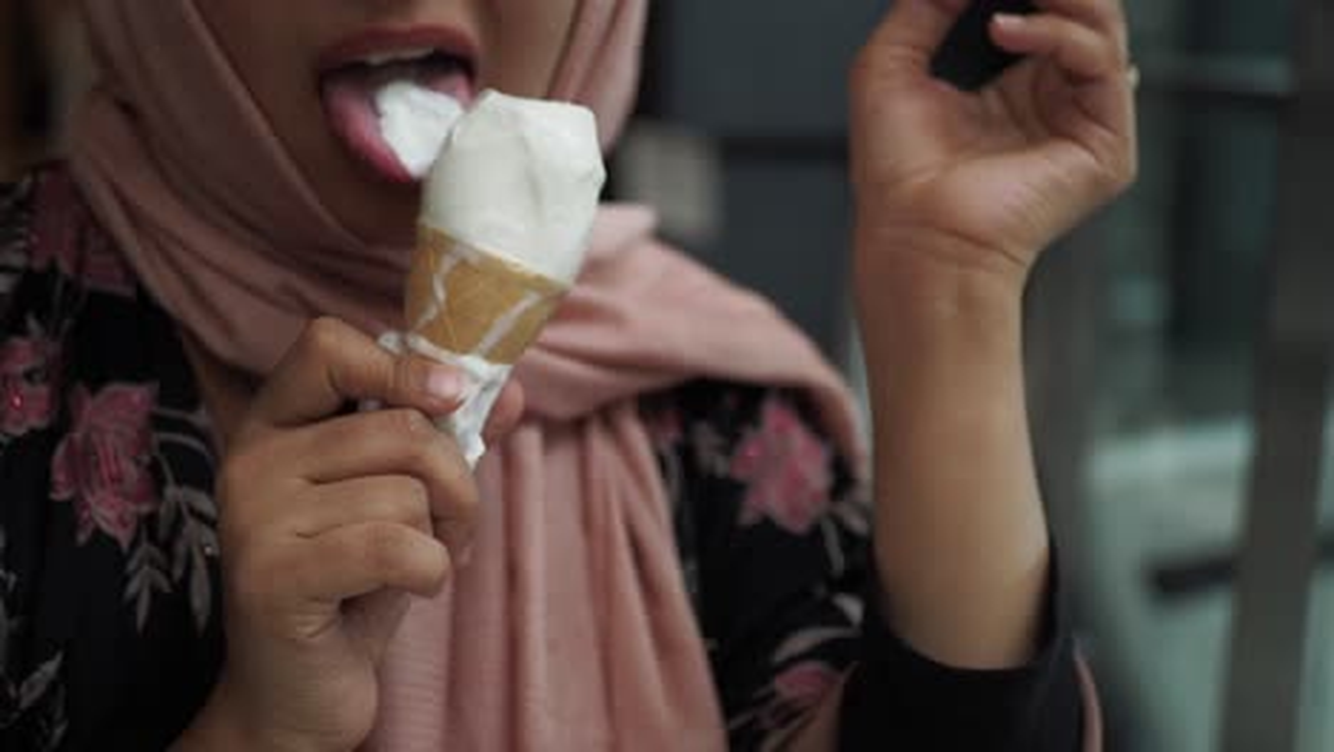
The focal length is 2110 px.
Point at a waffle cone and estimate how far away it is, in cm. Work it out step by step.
Position in the image: (477, 300)
Endpoints: (409, 274), (543, 326)
Size in the image = √((543 − 409)² + (326 − 274)²) = 144 px
Physical size ≈ 4.8 cm
Distance = focal length × physical size ÷ size in the image = 2110 × 4.8 ÷ 144 = 70.3 cm
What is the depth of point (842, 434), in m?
0.959
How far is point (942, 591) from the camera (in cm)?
80.5
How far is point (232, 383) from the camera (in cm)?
83.7
